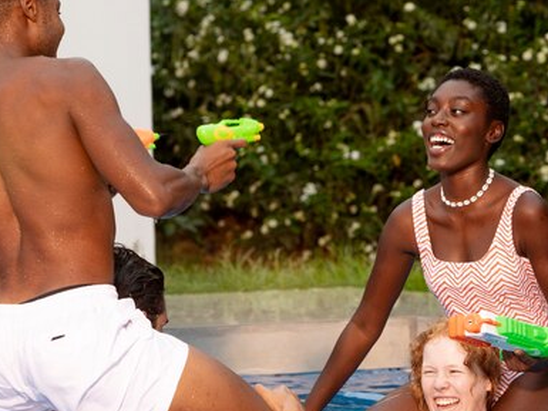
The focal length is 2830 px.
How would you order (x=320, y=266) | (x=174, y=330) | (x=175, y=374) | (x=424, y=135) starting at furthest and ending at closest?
1. (x=320, y=266)
2. (x=174, y=330)
3. (x=424, y=135)
4. (x=175, y=374)

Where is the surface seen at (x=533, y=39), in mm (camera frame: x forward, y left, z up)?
(20893, -1916, 1232)

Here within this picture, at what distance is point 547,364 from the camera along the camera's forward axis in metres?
9.88

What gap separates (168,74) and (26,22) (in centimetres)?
1393

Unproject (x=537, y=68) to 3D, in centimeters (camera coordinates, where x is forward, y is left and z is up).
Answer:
(2022, -188, 98)

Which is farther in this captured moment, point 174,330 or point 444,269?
point 174,330

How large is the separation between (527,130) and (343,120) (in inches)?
72.2

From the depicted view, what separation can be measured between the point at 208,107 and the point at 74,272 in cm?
1428

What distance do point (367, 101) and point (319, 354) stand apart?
24.2 ft

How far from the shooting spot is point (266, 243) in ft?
71.5

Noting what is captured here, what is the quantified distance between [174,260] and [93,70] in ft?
45.4

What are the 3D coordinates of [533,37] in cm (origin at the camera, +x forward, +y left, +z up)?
(2089, -192, 124)

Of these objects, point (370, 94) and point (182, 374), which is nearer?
point (182, 374)

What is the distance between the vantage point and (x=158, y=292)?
9.02 m

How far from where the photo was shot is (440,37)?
2075cm

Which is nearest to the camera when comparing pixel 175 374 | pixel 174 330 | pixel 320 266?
pixel 175 374

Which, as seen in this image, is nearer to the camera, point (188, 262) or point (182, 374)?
point (182, 374)

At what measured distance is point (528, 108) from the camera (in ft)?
65.6

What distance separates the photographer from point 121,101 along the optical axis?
17.9m

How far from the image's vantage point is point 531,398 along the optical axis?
33.2 ft

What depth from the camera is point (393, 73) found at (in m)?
21.0

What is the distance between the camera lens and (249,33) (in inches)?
844

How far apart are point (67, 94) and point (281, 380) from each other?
250 inches
